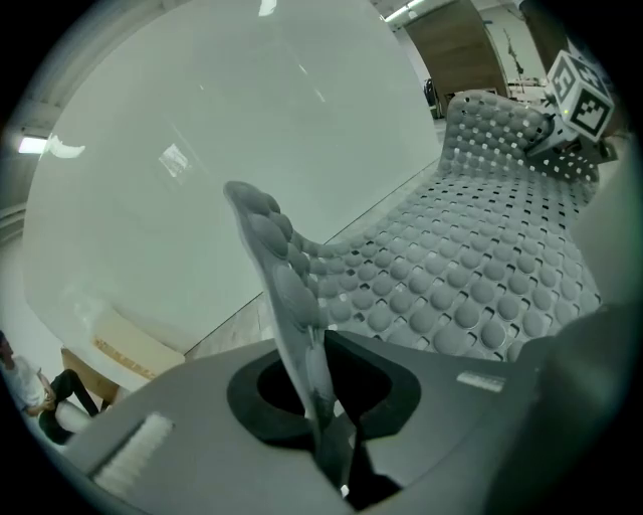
How far back from the lens is pixel (215,308)?
About 22.9 cm

How far is pixel (417,162) away from pixel (204,135)?
About 41.7 cm

Need depth of pixel (417,162) from the camera.
About 29.3 cm

How far away does pixel (204,135) sit from the point where this was shot?
About 13.2 cm

Would you say pixel (337,151) sits under 30 cm away from the camera?
Yep

Looking at this photo, what's the depth of pixel (422,137)?
About 27.4 cm

